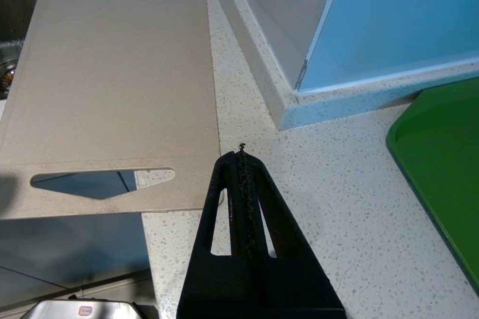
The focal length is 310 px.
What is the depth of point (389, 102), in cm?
37.0
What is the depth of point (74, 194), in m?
0.342
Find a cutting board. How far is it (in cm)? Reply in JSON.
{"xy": [111, 109], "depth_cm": 36.5}
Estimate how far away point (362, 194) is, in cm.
32.7
